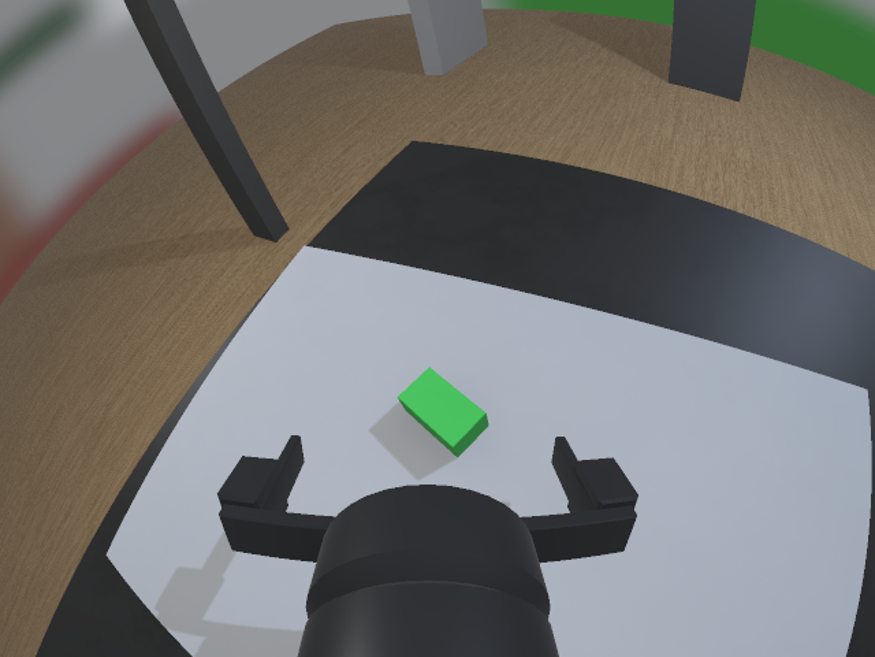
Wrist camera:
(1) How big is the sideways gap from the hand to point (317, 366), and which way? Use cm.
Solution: Left by 6.5 cm
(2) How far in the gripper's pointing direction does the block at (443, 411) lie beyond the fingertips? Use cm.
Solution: ~3.1 cm
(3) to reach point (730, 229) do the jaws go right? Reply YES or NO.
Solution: YES
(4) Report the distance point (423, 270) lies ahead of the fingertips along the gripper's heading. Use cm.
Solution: ~12.7 cm
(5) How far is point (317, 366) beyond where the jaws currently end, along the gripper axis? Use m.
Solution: ~0.083 m
